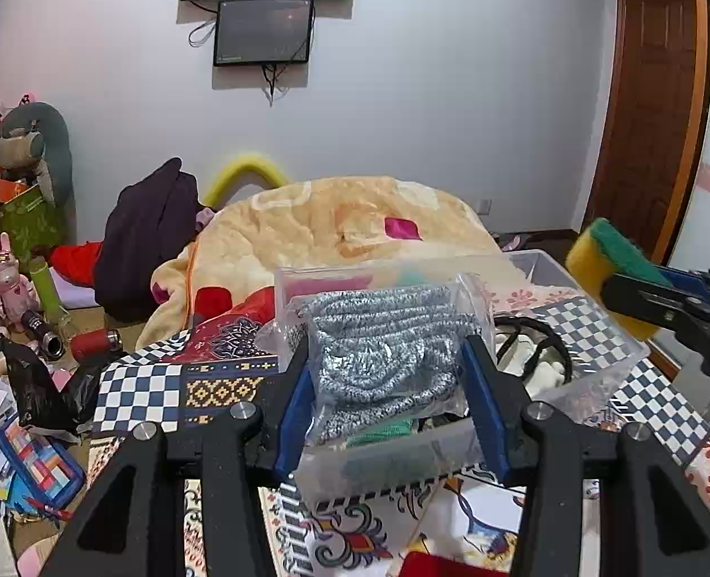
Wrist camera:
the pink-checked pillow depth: pink-checked pillow not visible
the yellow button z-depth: not in the image
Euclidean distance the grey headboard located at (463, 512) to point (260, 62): not found
